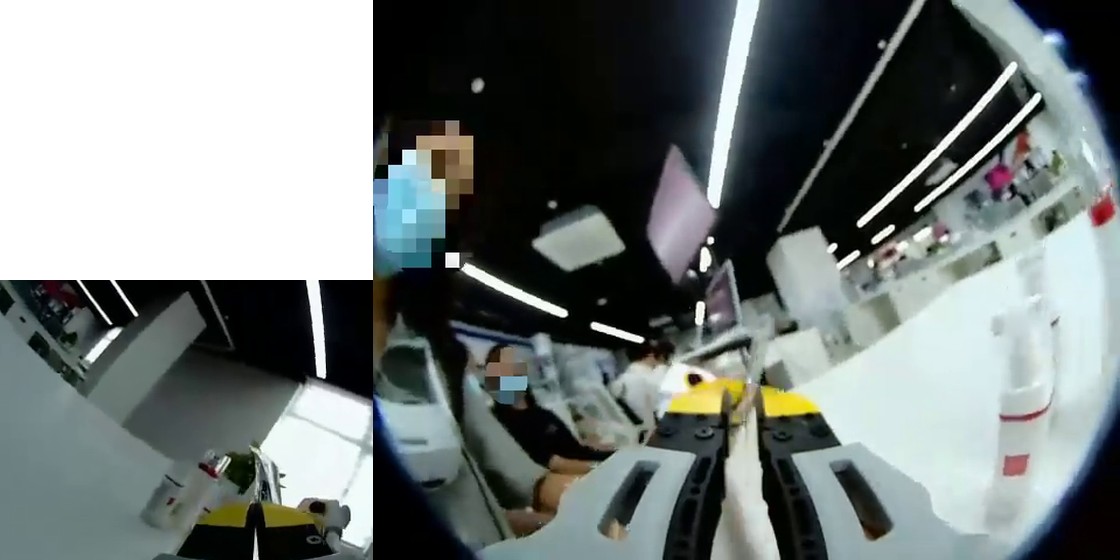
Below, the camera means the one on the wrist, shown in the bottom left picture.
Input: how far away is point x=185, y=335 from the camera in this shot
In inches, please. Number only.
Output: 125.2
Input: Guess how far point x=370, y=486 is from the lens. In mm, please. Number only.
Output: 1681
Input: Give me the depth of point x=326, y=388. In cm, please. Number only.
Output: 251.7
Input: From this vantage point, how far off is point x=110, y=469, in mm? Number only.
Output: 426
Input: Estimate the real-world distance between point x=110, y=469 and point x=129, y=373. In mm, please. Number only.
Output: 2618
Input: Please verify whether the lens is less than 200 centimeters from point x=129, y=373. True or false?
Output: False.
